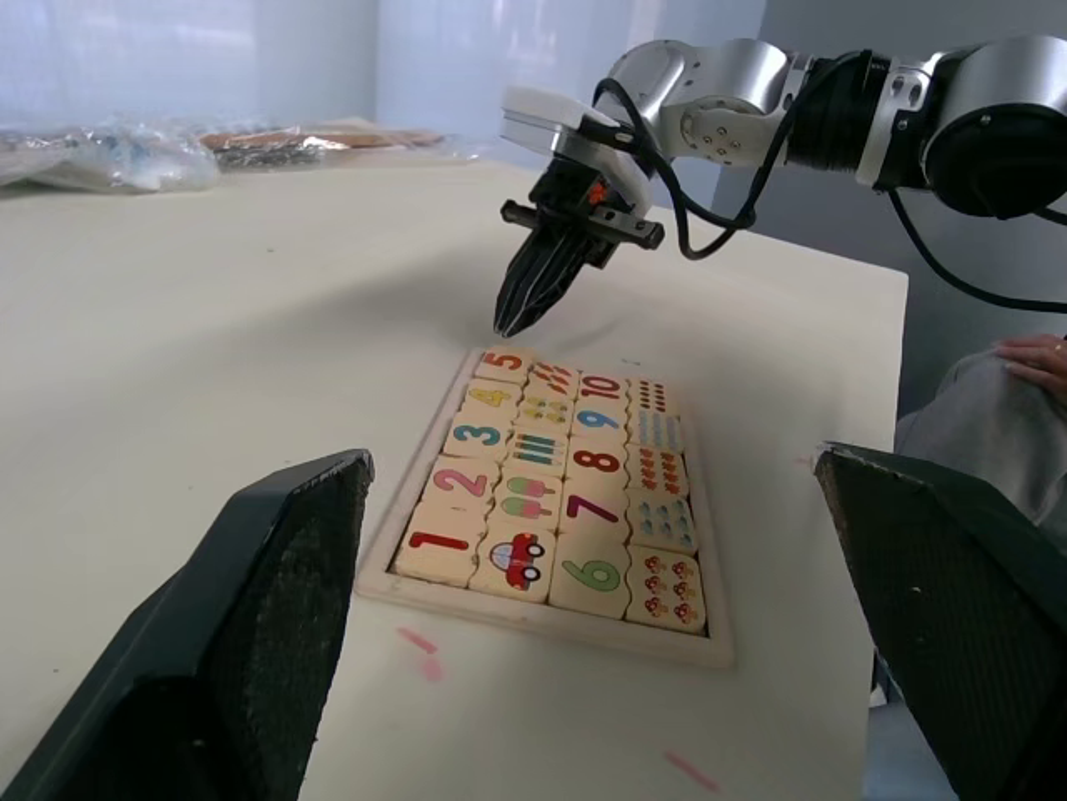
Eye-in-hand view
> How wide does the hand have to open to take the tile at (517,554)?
about 2.6 cm
